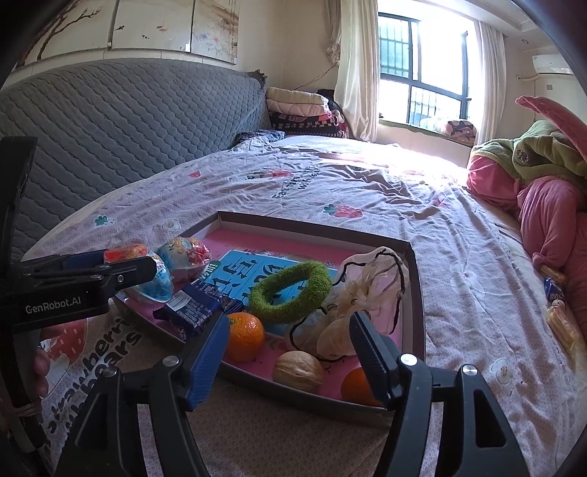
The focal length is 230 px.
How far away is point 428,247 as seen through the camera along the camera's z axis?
0.318 meters

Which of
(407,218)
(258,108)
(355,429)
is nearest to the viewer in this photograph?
(355,429)

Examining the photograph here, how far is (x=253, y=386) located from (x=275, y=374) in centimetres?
1.8

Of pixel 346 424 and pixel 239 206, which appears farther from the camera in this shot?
pixel 239 206

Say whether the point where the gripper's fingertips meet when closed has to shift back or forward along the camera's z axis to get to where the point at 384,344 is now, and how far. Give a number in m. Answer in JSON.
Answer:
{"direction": "back", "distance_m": 0.047}

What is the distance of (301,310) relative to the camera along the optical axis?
16.9 centimetres

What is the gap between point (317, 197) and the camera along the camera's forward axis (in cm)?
47.2

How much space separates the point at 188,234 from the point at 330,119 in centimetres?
176.2

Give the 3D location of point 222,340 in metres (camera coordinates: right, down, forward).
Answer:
(-0.033, 0.040, 0.099)

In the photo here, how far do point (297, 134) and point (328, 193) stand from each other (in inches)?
58.60

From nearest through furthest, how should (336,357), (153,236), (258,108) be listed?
(336,357)
(153,236)
(258,108)

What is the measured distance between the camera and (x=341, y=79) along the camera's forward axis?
190.7 cm

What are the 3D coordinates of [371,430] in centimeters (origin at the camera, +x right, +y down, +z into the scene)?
(5.7, 12.3, 11.7)

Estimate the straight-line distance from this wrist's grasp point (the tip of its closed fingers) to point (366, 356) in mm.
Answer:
54

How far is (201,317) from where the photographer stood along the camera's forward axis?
0.559 ft

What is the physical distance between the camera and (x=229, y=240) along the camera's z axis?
33.4 centimetres

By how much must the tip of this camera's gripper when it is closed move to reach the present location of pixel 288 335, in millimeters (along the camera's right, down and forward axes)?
(-4, 25, 41)

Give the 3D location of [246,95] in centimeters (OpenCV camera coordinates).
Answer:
(-31.2, -113.1, 126.2)

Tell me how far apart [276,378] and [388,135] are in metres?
2.824

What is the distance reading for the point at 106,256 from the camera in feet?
0.537

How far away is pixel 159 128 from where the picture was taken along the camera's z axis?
0.715 meters

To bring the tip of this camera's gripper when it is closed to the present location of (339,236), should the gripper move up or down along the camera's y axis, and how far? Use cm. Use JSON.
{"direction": "up", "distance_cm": 6.5}

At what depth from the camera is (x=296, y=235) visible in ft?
1.070

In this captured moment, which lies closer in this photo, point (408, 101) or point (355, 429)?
point (355, 429)

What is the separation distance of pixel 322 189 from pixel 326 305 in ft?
1.246

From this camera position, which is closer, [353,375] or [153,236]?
[353,375]

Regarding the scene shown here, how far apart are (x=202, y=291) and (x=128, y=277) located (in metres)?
0.083
